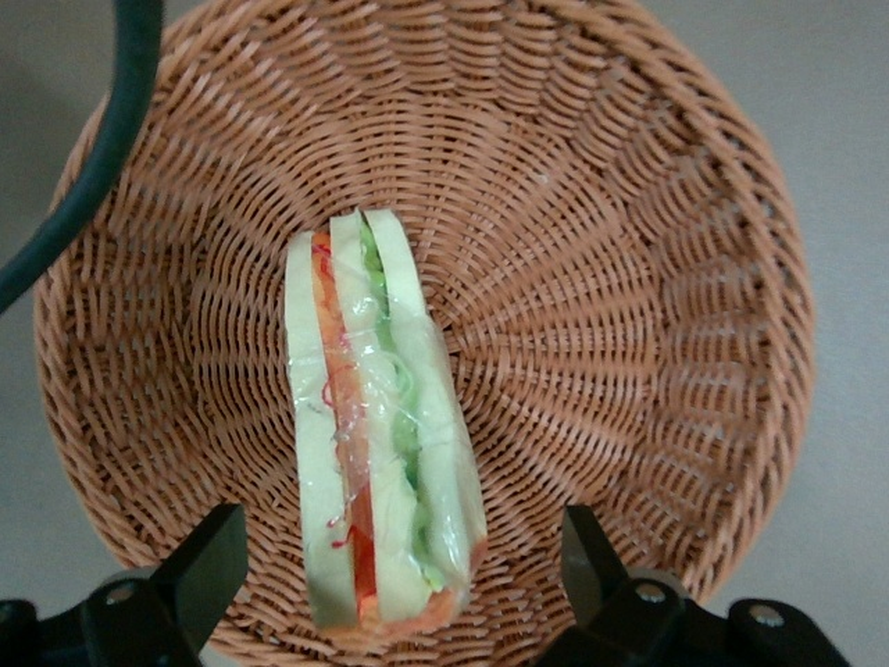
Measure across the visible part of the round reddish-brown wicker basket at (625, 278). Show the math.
Real span ≈ 29.1 cm
Opposite edges: (35, 333), (811, 333)
Apparent span = 811 − 35 = 776 px
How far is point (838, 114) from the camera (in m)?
0.226
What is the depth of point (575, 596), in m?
0.131
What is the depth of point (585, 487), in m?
0.247
